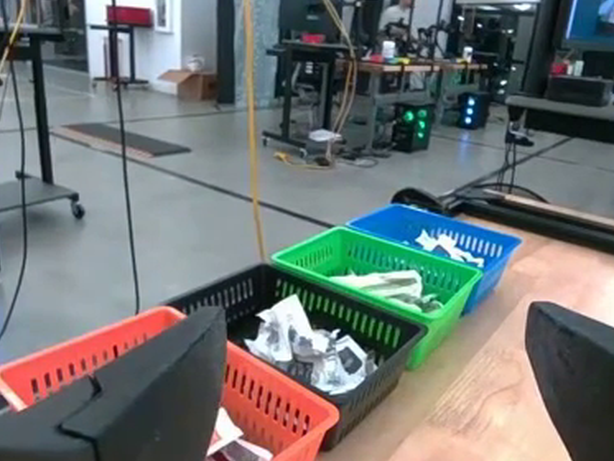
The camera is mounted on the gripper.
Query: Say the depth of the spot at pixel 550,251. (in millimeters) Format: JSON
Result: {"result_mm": 674}
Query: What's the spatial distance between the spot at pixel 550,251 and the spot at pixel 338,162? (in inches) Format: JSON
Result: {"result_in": 142.1}
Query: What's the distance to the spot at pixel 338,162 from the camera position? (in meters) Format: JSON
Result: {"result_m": 4.237}
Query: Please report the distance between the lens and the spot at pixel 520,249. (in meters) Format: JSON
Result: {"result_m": 0.672}
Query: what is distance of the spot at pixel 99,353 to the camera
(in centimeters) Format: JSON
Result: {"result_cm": 31.6}
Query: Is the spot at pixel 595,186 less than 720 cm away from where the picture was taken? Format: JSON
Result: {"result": true}
